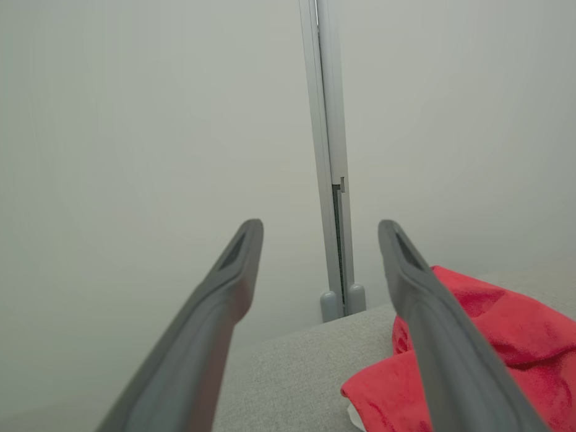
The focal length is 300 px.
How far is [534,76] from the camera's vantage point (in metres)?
0.647

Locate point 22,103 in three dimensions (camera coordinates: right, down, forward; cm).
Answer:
(-41.7, -17.7, 50.6)

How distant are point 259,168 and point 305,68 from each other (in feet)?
0.688

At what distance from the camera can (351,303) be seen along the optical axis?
0.711 m

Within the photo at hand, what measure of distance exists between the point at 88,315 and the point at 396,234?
2.258 feet

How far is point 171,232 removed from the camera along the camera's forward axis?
1.968ft

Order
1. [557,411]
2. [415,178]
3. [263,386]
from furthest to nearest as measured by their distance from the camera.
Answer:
[415,178] > [263,386] > [557,411]

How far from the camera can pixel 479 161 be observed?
2.240 ft

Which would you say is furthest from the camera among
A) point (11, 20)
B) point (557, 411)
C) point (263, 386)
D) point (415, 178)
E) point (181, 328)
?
point (415, 178)

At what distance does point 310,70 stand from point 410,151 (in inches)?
10.93

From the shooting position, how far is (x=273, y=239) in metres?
0.639

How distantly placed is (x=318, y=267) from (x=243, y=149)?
11.87 inches

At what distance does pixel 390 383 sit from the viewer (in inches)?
8.77

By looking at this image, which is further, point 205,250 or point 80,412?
point 205,250

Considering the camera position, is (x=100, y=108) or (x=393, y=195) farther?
(x=393, y=195)

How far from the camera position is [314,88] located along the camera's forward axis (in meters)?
0.579

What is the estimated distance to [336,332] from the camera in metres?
0.392

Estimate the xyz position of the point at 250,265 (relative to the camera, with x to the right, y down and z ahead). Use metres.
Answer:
(-0.010, 0.014, 0.089)

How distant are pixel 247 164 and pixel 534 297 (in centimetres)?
51.6

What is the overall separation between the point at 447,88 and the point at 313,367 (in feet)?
2.047

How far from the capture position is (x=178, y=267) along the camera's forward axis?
620mm

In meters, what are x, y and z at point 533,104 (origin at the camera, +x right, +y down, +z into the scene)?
(0.614, -0.282, 0.667)
